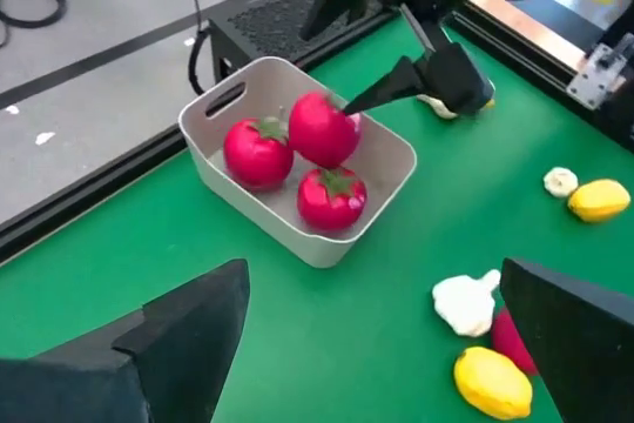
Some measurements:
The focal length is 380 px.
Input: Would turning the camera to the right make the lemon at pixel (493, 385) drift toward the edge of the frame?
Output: no
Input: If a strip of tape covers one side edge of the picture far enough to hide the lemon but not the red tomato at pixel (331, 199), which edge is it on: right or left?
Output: right
